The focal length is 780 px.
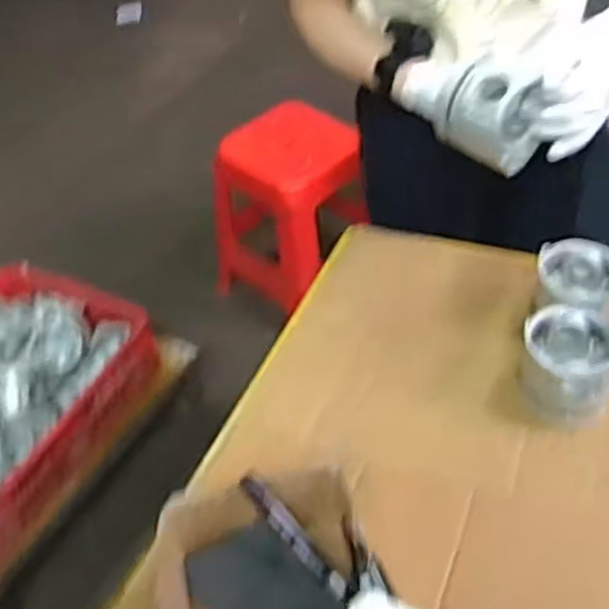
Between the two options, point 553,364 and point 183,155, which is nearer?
point 553,364

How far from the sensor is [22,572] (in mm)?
1558

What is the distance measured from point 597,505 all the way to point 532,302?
0.268m

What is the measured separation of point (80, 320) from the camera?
1.745m

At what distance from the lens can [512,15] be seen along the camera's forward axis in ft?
2.804

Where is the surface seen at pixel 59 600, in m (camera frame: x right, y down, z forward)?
(-0.445, 0.545, 1.599)

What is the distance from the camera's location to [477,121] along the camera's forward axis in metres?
0.749

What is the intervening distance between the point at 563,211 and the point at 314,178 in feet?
2.277

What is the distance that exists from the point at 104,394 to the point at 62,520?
0.794ft

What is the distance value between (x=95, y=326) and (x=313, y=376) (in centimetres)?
93.9

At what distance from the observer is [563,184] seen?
1.219 metres

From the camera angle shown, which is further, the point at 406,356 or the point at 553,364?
the point at 406,356

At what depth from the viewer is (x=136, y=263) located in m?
2.832

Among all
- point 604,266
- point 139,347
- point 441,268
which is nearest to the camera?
point 604,266

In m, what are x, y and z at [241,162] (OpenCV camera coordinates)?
(-0.144, -0.338, 1.851)

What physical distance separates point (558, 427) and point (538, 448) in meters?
0.030

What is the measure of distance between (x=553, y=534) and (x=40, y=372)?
1.130m

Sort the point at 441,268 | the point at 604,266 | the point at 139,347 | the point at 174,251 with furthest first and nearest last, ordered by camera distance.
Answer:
the point at 174,251, the point at 139,347, the point at 441,268, the point at 604,266

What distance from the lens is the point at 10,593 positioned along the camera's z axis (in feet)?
5.039

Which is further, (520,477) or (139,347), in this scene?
(139,347)

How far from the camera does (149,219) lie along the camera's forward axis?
2837mm

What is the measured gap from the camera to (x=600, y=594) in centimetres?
72.0

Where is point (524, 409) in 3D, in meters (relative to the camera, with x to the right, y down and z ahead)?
(0.243, 0.115, 0.846)
